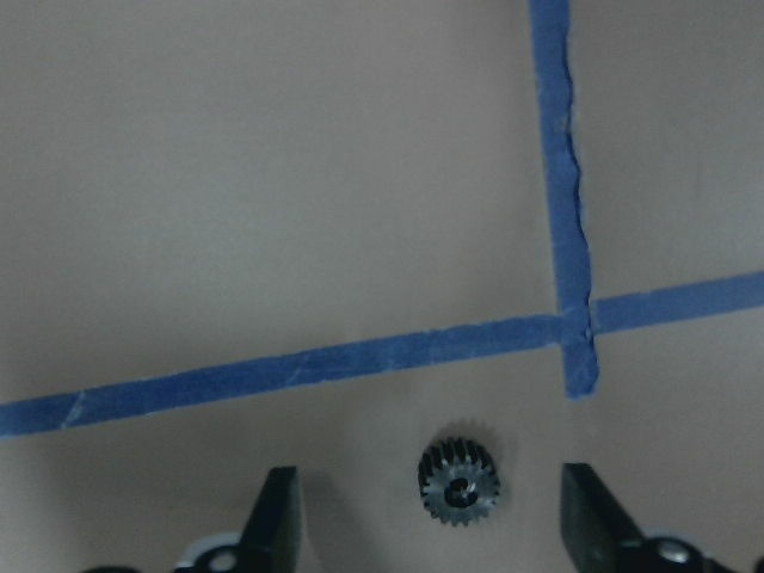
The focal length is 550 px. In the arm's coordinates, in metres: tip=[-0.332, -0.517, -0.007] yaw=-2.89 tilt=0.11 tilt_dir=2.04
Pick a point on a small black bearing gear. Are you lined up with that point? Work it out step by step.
Small black bearing gear: at (460, 484)
Going straight down, the gripper lands at: (427, 486)
Gap right in the picture ~ 0.009 m
Gap up in the picture ~ 0.002 m
Picture right, in the arm's axes = (cos(yaw), sin(yaw)) = (cos(-2.89), sin(-2.89)) = (-0.969, -0.249)
Picture up, in the arm's axes = (-sin(yaw), cos(yaw)) = (0.249, -0.969)
Move = gap right * picture right + gap up * picture up = 0.009 * (-0.969, -0.249) + 0.002 * (0.249, -0.969) = (-0.008, -0.004) m
New position = tip + move = (-0.332, -0.517) + (-0.008, -0.004) = (-0.340, -0.521) m
Distance to move = sqrt((-0.008)**2 + (-0.004)**2) = 0.009 m
Lined up (within 0.02 m)? 0.009 < 0.02, so yes
